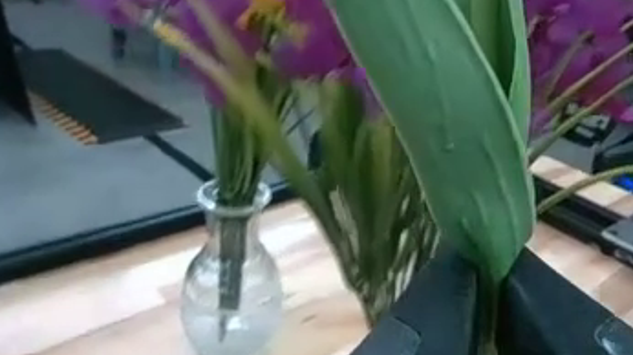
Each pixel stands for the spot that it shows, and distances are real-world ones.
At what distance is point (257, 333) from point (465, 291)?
1.297 ft

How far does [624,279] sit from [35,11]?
5.025 metres

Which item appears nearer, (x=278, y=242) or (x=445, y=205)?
(x=445, y=205)

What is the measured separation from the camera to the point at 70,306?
530 millimetres

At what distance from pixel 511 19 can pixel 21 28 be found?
479.4 cm

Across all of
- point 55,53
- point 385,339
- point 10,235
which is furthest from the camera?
point 55,53

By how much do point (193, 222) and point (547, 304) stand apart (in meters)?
0.592

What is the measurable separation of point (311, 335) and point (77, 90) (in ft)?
10.452

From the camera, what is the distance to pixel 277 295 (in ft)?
1.527

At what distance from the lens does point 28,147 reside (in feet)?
9.045

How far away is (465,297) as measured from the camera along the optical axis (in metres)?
0.078

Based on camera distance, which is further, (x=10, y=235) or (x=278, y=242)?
(x=10, y=235)

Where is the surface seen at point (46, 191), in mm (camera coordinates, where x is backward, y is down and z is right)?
(-2424, 50, -980)

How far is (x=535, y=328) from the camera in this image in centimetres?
6.9

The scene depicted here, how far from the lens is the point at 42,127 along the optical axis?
9.655ft

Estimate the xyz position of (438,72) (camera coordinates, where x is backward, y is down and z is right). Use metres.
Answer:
(-0.090, -0.016, 0.019)

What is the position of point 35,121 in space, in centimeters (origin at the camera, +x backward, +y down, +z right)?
(-299.8, -25.8, -126.1)

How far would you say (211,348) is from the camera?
45.7 centimetres

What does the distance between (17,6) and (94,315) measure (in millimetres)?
5047

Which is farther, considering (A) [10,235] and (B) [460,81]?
(A) [10,235]

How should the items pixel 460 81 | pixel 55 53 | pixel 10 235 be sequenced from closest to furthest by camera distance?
pixel 460 81 → pixel 10 235 → pixel 55 53

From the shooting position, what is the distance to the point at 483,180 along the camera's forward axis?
94 millimetres

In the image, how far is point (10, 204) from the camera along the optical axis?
7.640ft
